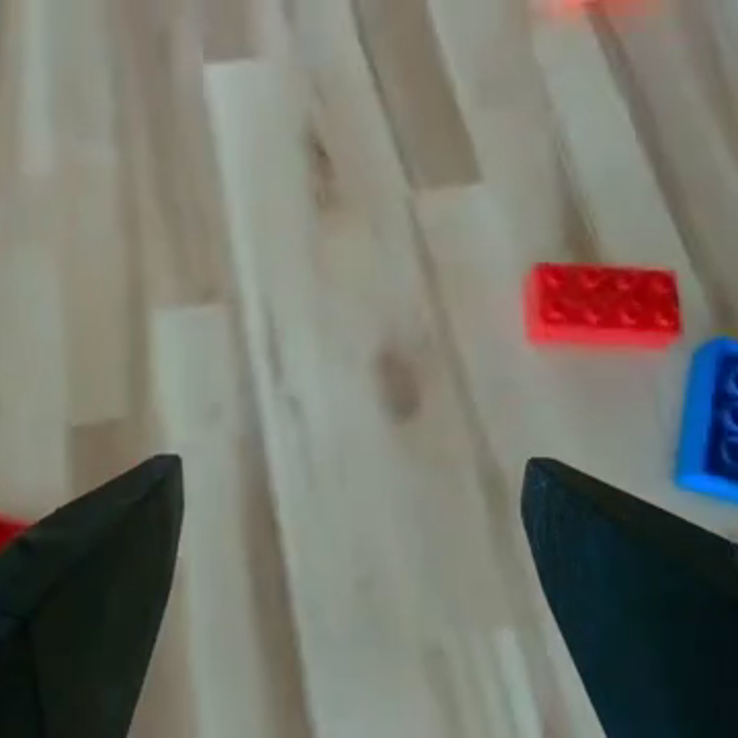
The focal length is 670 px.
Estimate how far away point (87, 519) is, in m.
0.08
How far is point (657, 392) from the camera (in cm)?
30.1
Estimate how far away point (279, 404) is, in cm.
30.0
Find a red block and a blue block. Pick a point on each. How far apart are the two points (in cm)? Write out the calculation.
Red block: at (599, 306), depth ≈ 29.2 cm
Blue block: at (736, 400), depth ≈ 28.2 cm
Offset in the image plane ≈ 6.9 cm
Depth offset = 29.2 - 28.2 = 1.0 cm
Distance = sqrt(offset in the image plane^2 + depth offset^2) = sqrt(6.9^2 + 1.0^2) = 7.0 cm
